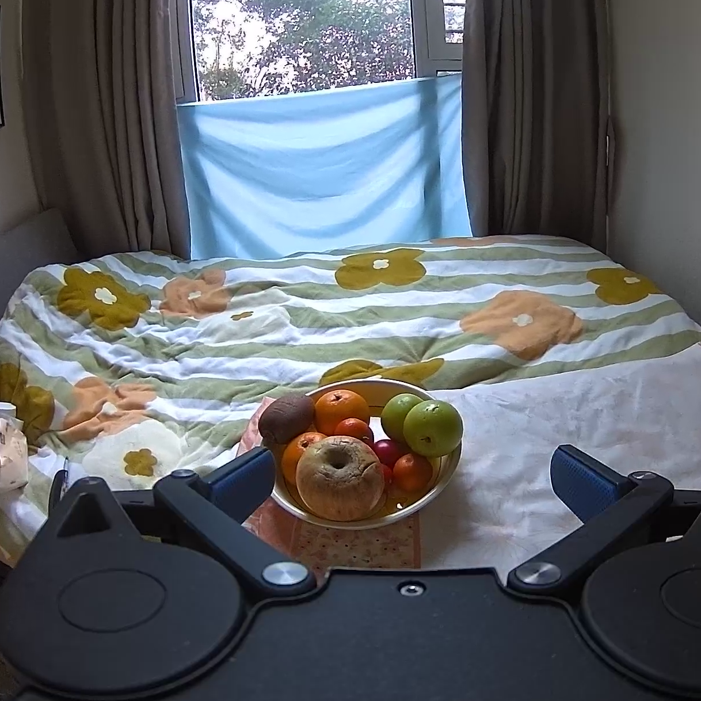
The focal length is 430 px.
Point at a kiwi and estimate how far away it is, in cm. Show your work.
Location: (288, 416)
Edges: (274, 400), (297, 435)
Span in pixels = sqrt((297 - 274)^2 + (435 - 400)^2) = 42 px
Physical span: about 4.2 cm
Depth = focal length * physical span / span in pixels = 430 * 4.2 / 42 = 43.0 cm
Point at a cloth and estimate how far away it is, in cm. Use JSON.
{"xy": [534, 50], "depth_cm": 120.8}
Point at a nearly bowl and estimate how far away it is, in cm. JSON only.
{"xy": [288, 502], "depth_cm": 36.1}
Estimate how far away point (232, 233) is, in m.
1.59
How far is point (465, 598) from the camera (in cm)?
5.8
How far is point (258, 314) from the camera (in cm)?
107.7
